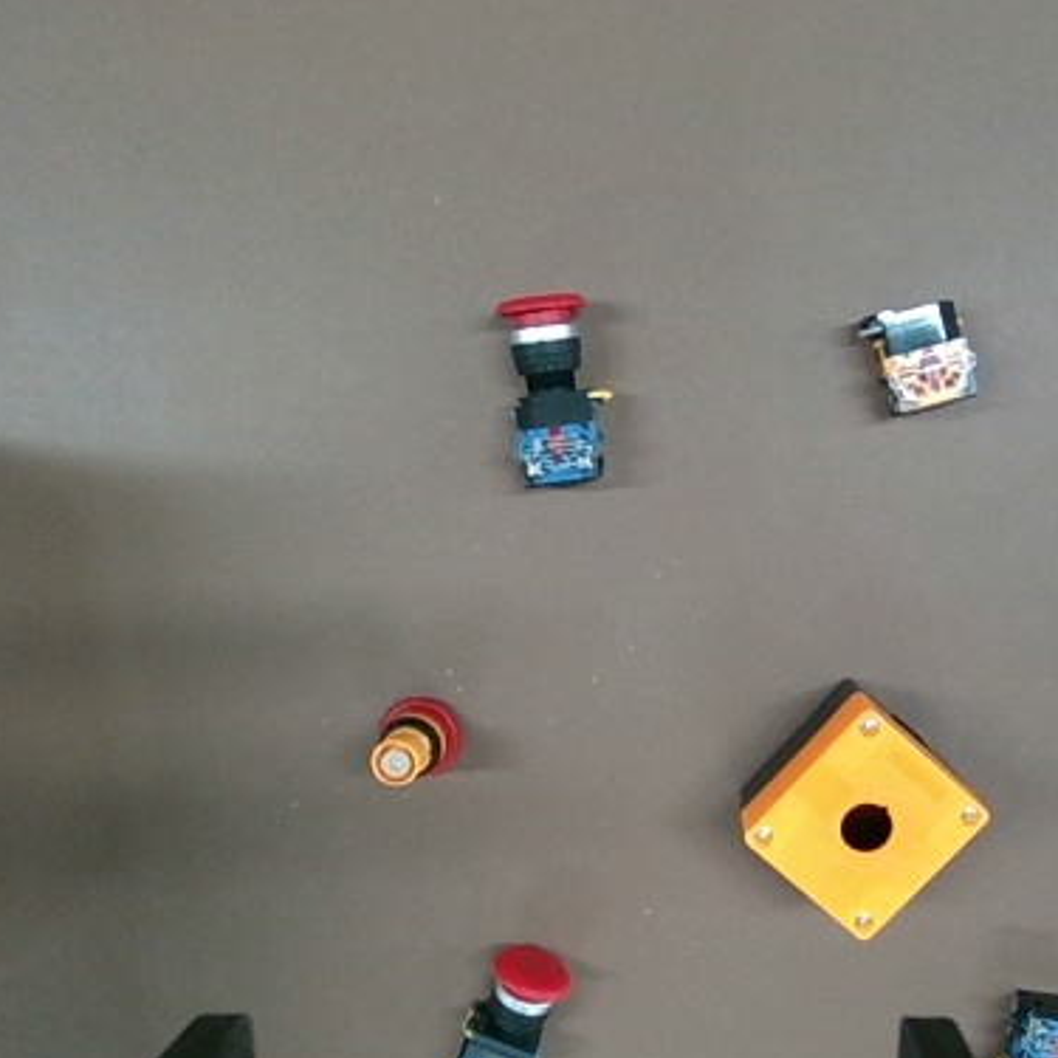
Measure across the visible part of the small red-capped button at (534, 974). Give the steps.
Actual size ≈ 3.5 cm
Endpoints: (497, 974), (568, 974)
Size in pixels = 568 - 497 = 71 px
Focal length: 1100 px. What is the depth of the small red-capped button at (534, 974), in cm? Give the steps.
Distance from the camera = focal length · actual size / size in pixels = 1100 · 3.5 / 71 = 54.2 cm
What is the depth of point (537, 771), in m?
0.520
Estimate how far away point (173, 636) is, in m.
0.511
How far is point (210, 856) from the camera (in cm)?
53.4
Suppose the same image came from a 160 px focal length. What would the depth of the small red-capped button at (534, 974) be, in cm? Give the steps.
Distance from the camera = focal length · actual size / size in pixels = 160 · 3.5 / 71 = 7.9 cm
